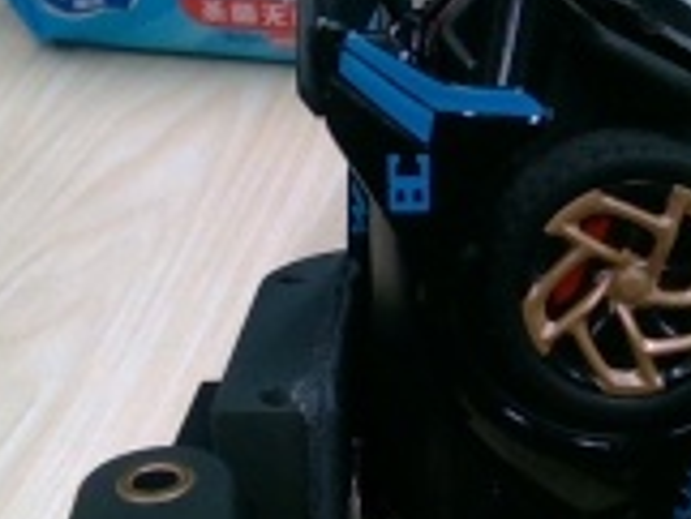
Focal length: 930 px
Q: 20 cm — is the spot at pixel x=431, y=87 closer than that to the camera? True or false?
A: true
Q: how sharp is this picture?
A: fairly blurry and low-res
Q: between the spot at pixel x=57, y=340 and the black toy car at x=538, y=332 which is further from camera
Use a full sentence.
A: Of the spot at pixel x=57, y=340 and the black toy car at x=538, y=332, the more distant from the viewpoint is the spot at pixel x=57, y=340.
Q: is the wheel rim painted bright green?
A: no, the rim is a bronze-gold color.
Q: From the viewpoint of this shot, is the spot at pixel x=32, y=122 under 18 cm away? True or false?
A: false
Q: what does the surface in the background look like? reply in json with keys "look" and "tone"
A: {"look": "wood grain", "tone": "light"}
